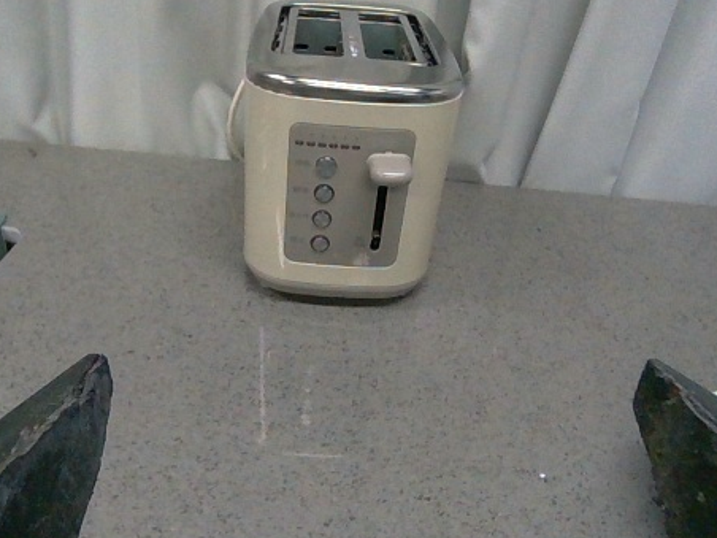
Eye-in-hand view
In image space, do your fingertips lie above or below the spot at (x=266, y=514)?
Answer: Above.
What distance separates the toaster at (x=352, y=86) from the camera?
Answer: ~0.408 m.
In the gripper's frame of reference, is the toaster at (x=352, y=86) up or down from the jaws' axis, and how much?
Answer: 0.039 m down.
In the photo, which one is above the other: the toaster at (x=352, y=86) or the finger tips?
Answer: The toaster at (x=352, y=86).
